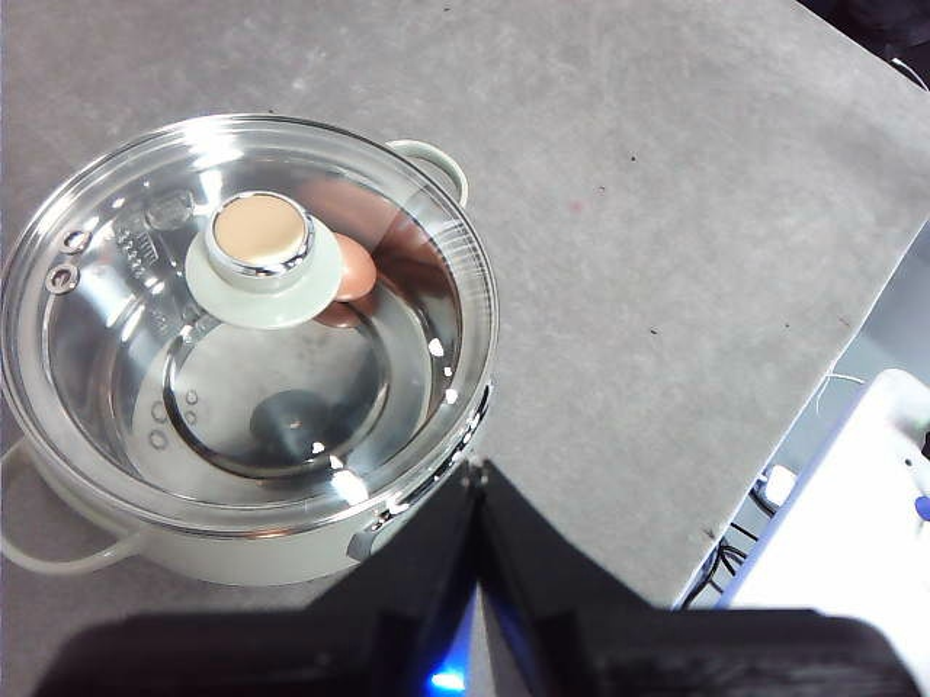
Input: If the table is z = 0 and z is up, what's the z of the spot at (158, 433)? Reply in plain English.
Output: Relative to the table, the height of the spot at (158, 433) is 45 mm.
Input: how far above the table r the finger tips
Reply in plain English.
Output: The tool tip's height over the table is 319 mm.
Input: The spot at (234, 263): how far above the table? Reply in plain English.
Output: The spot at (234, 263) is 192 mm above the table.
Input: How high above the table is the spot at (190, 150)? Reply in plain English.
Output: The spot at (190, 150) is 141 mm above the table.
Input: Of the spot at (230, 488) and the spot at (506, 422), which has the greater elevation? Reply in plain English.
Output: The one that's higher is the spot at (230, 488).
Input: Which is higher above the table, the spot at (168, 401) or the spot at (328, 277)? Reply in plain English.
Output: The one that's higher is the spot at (328, 277).
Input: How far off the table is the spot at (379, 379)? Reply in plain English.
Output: Relative to the table, the height of the spot at (379, 379) is 37 mm.
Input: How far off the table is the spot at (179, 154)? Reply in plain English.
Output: The spot at (179, 154) is 141 mm above the table.
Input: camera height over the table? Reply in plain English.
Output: The camera is 447 mm above the table.
